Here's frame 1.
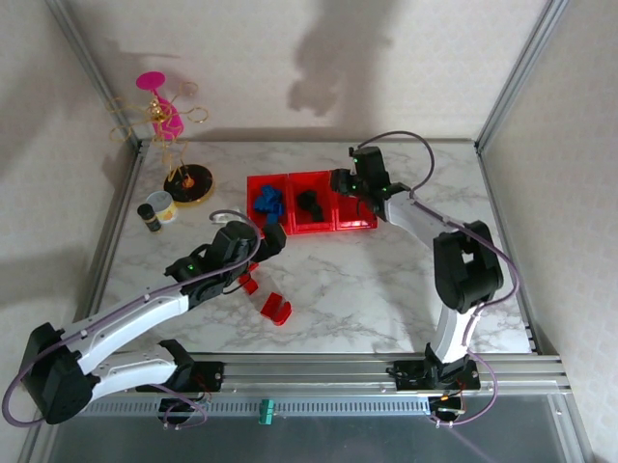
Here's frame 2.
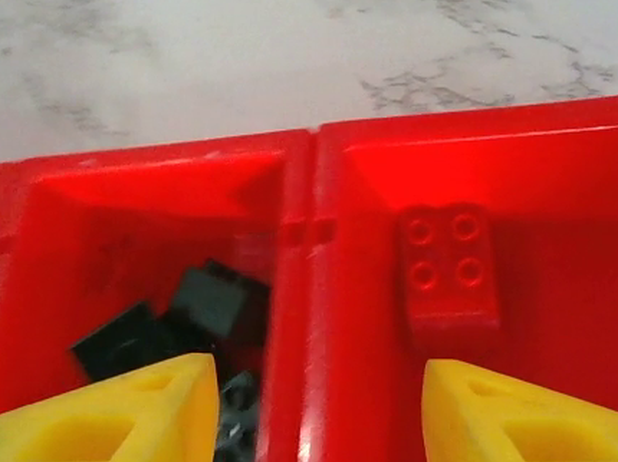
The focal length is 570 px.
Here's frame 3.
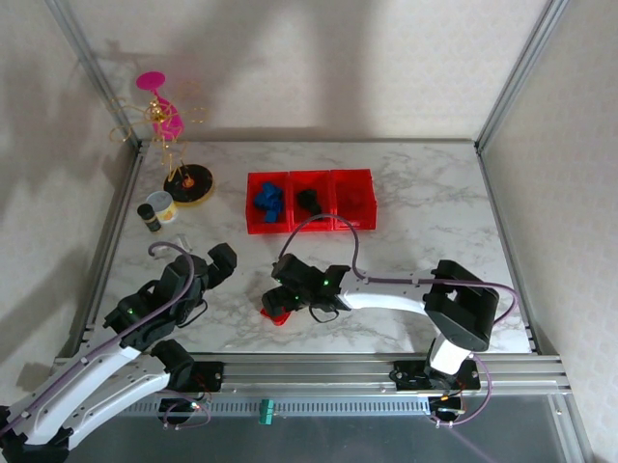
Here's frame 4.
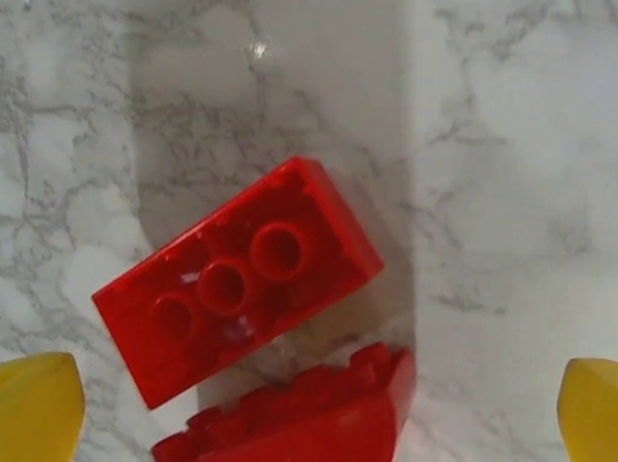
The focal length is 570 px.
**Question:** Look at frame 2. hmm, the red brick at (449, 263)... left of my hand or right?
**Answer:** Right.

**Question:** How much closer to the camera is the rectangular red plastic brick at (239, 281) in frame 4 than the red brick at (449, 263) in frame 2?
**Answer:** 65 millimetres.

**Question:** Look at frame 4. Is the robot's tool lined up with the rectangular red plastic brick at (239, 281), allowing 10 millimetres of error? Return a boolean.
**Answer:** False

